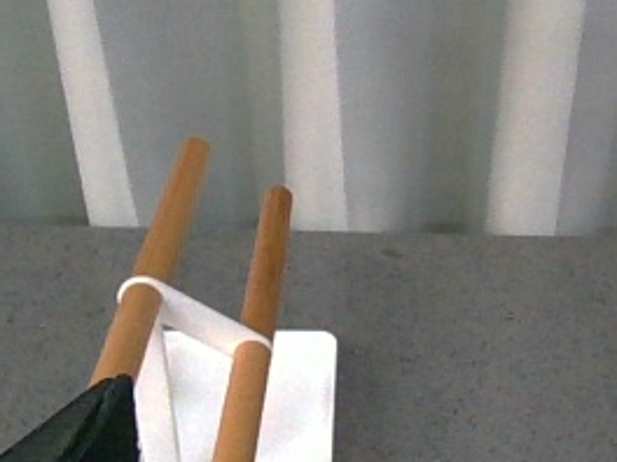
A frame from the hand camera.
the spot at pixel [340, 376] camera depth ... 0.534 metres
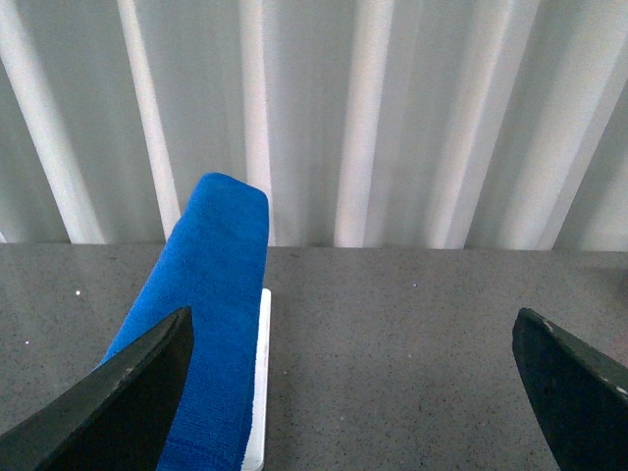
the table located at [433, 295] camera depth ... 0.564 metres
